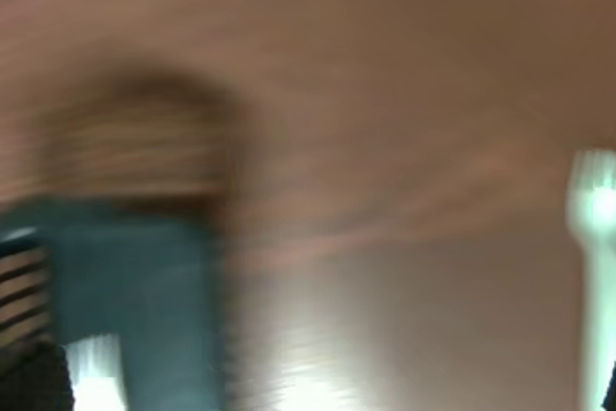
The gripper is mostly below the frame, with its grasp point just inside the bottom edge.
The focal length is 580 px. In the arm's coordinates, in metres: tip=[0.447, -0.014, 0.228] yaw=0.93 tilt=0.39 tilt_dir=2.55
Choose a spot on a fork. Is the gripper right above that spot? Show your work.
Fork: pixel (608, 176)
Where the gripper would land: (343, 227)
Error right in the image ≈ 0.149 m
Error up in the image ≈ 0.030 m
Image right, in the arm's axes = (cos(yaw), sin(yaw)) = (cos(0.93), sin(0.93)) = (0.598, 0.802)
Image up, in the arm's axes = (-sin(yaw), cos(yaw)) = (-0.802, 0.598)
Move = error right × image right + error up × image up = 0.149 × (0.598, 0.802) + 0.030 × (-0.802, 0.598) = (0.065, 0.137) m
Goal = tip + move = (0.447, -0.014) + (0.065, 0.137) = (0.512, 0.123) m
Distance to move = √(0.065² + 0.137²) = 0.152 m
Lined up (within 0.02 m)? 0.152 ≥ 0.02, so no
